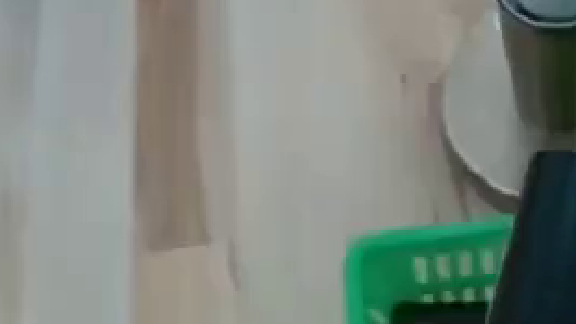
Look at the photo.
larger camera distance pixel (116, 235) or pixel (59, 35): pixel (59, 35)
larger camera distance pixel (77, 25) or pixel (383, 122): pixel (77, 25)
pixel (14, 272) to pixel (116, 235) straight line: 4 cm
